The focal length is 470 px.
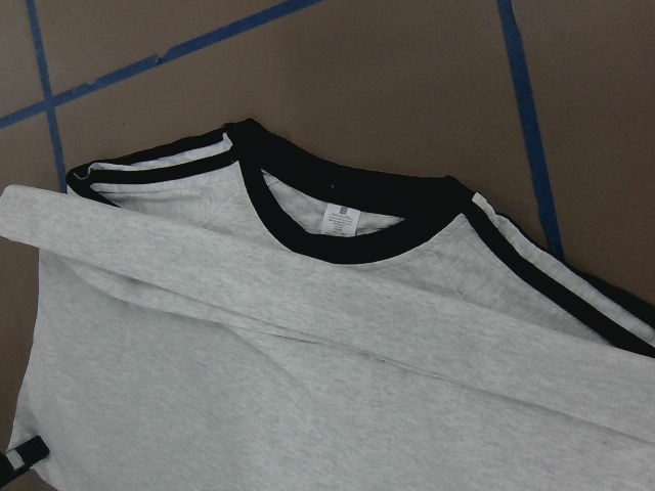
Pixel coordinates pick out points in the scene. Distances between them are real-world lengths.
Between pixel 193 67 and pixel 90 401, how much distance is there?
0.982 feet

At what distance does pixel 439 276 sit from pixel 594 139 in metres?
0.125

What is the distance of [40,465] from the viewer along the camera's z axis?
43.7 centimetres

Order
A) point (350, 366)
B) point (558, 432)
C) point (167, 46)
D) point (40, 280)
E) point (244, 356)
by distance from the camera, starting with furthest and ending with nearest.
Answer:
point (40, 280) > point (167, 46) > point (244, 356) > point (350, 366) > point (558, 432)

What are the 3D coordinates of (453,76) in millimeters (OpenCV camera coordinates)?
(83, -111, 314)

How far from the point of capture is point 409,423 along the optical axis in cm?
31.6

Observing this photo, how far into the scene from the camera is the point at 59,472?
1.410 feet

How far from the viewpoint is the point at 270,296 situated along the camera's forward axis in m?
0.345

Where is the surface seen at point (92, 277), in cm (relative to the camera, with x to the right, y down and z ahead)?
(-20.4, 2.9, 40.8)

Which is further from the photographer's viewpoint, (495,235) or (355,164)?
(355,164)

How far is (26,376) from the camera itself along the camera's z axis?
0.444m

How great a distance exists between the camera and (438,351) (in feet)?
0.996

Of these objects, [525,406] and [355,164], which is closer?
[525,406]

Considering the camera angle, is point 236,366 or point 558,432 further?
point 236,366

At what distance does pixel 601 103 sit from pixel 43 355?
1.616 ft

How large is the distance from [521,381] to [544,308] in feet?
0.155

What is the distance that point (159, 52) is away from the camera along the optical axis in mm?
388

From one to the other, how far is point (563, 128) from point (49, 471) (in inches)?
20.12

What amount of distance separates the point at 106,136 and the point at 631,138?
0.396m

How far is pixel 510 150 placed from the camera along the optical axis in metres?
0.304

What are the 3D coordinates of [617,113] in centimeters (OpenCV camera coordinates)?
(17.3, -7.9, 28.3)

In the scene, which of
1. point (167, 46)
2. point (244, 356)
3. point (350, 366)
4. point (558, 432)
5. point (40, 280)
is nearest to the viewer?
point (558, 432)

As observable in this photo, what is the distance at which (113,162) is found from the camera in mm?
405
